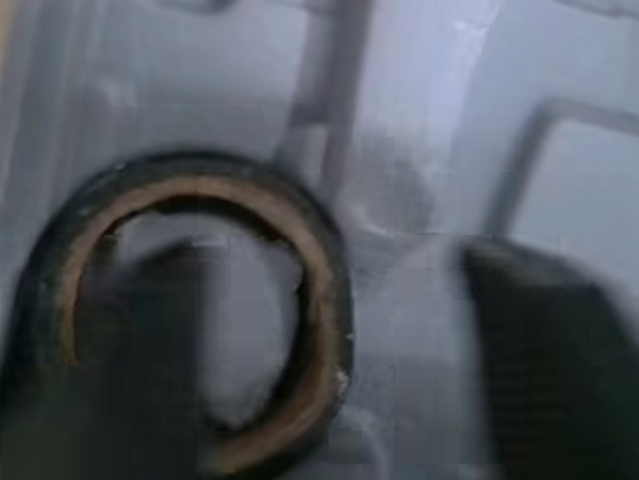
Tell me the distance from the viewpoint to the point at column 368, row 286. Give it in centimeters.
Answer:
About 11.2cm.
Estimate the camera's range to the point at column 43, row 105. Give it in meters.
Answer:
About 0.096m from the camera.
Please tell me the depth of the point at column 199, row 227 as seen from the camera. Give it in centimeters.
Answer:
10.2cm, roughly.
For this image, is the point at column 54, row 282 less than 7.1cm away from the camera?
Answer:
no
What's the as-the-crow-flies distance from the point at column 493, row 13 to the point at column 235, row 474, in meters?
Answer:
roughly 0.069m
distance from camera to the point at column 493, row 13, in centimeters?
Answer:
Estimated at 10.8cm.
